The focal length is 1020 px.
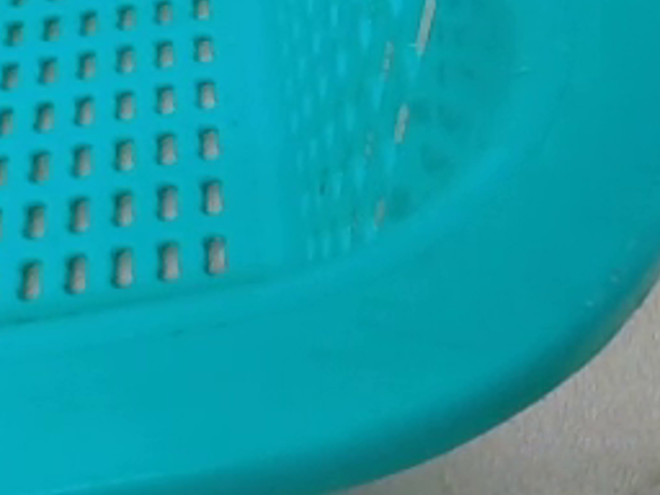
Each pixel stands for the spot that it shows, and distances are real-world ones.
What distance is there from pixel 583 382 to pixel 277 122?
0.08 meters

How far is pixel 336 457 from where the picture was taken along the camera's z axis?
67 mm

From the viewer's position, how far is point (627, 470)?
164 millimetres

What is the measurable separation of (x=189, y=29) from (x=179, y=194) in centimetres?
5.2

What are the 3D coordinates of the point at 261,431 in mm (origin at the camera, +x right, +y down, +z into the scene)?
(-5, 12, 68)

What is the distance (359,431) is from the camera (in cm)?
6.8

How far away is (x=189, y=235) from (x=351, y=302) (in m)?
0.13

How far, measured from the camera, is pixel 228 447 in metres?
0.07

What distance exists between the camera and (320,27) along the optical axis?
187 millimetres

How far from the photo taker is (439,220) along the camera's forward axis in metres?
0.08

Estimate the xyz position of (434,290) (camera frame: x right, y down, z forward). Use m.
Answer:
(0.008, 0.003, 0.074)

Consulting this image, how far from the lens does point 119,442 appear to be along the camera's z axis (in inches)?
2.69

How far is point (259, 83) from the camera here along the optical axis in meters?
0.22

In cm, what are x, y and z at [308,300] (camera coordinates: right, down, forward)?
(-0.2, 0.4, 7.5)

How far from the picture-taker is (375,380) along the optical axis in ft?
0.23

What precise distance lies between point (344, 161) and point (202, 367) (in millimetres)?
97
